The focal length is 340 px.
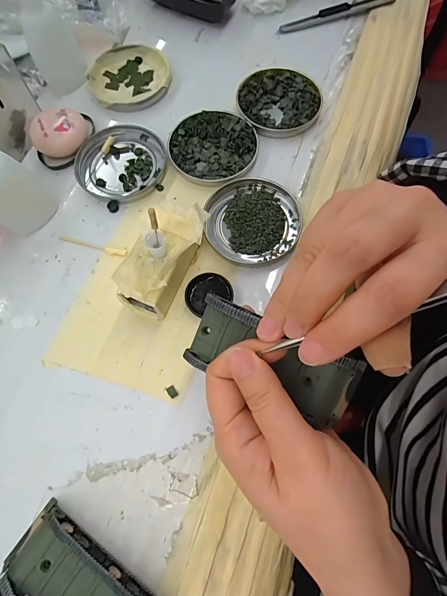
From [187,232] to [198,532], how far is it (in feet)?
0.64

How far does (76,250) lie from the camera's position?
27.7cm

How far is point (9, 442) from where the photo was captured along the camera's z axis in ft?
0.76

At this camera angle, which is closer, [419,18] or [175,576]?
[175,576]

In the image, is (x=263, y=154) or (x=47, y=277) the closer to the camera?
(x=47, y=277)

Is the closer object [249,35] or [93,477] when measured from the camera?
[93,477]

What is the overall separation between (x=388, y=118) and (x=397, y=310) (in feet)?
0.88

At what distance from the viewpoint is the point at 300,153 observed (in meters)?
0.31

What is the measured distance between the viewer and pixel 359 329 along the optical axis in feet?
0.44

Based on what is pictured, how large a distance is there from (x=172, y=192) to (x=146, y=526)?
0.825 ft

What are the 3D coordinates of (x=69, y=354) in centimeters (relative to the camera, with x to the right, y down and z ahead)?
(-11.4, 4.2, 24.8)

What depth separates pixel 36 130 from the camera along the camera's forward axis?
293 mm

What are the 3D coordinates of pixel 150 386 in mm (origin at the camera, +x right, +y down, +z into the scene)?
(-52, 63, 239)

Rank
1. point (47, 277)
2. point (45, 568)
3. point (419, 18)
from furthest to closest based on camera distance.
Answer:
1. point (419, 18)
2. point (47, 277)
3. point (45, 568)

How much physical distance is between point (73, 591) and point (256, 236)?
0.26 meters

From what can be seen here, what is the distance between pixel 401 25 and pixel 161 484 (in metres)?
0.48

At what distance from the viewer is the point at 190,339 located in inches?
9.82

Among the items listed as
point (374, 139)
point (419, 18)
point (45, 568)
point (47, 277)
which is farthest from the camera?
point (419, 18)

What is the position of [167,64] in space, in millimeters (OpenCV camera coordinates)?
(-56, -232, 333)

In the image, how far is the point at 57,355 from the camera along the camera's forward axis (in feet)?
0.81

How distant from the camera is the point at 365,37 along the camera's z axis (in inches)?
13.72

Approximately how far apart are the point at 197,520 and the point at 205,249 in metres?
0.19

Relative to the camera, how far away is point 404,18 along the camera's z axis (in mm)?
348
